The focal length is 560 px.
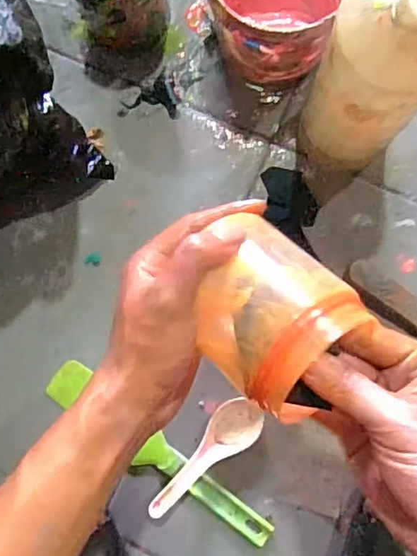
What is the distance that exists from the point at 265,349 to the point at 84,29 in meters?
0.42

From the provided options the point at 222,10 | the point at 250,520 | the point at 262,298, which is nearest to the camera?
the point at 262,298

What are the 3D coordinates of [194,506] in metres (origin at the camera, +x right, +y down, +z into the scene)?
(-0.014, 0.210, 0.521)

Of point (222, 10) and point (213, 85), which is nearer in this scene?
point (222, 10)

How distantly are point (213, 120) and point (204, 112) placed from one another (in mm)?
12

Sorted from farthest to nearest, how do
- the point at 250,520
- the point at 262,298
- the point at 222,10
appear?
1. the point at 250,520
2. the point at 222,10
3. the point at 262,298

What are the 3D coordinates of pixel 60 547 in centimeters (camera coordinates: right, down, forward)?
(-7.7, 14.0, 29.1)

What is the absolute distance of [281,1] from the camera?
56.2cm

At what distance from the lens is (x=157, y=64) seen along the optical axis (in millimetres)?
553

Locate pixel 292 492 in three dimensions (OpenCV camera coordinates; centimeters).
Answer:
(7.7, 19.6, 52.2)

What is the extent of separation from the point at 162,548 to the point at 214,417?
0.13 m

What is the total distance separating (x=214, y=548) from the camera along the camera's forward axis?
520 mm

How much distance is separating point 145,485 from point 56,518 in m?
0.25

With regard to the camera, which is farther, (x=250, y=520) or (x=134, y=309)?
(x=250, y=520)

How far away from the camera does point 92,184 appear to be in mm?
548

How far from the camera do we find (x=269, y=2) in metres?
0.56

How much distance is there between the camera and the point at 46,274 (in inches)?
21.58

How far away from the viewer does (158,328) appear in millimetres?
297

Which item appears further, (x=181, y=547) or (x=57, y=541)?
(x=181, y=547)

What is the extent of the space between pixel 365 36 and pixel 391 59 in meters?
0.02

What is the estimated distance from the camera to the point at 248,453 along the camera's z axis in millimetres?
521

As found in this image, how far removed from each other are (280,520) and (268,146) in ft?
1.16

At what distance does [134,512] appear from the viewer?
52.3cm
